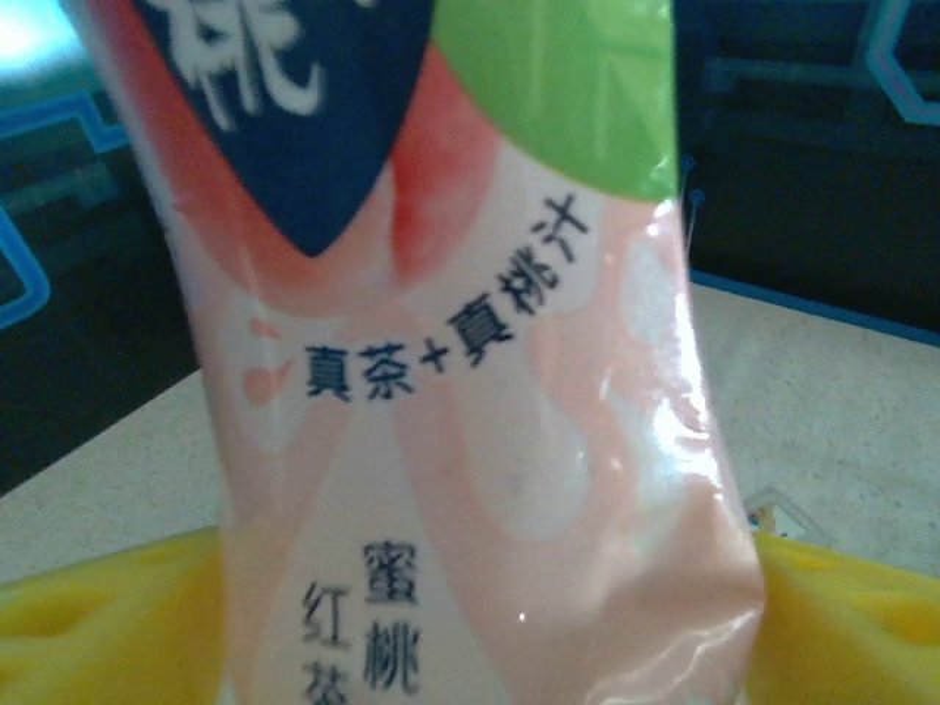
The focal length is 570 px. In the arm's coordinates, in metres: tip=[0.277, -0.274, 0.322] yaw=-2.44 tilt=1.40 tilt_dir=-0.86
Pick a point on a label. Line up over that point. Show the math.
Label: pixel (470, 369)
Where the gripper would land: (477, 561)
Offset right in the picture ≈ 0.002 m
Offset up in the picture ≈ -0.002 m
Picture right, in the arm's axes = (cos(yaw), sin(yaw)) = (cos(-2.44), sin(-2.44)) = (-0.764, -0.645)
Picture up, in the arm's axes = (-sin(yaw), cos(yaw)) = (0.645, -0.764)
Move = offset right × picture right + offset up × picture up = 0.002 × (-0.764, -0.645) + (-0.002) × (0.645, -0.764) = (-0.003, 0.000) m
Target = tip + move = (0.277, -0.274) + (-0.003, 0.000) = (0.274, -0.274) m
Length of the move = √((-0.003)² + 0.000²) = 0.003 m
Lined up already (within 0.02 m)? 0.003 < 0.02, so yes
